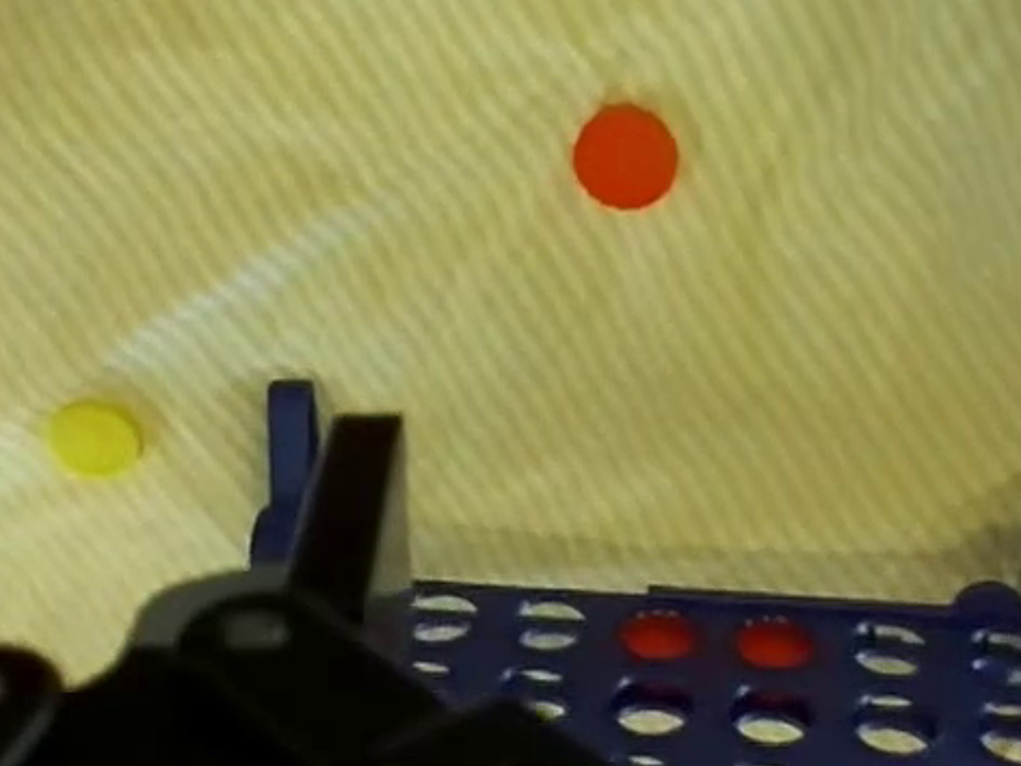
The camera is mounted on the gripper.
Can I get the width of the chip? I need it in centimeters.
Looks like 3 cm.

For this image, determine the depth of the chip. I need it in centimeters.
It's about 49 cm away.

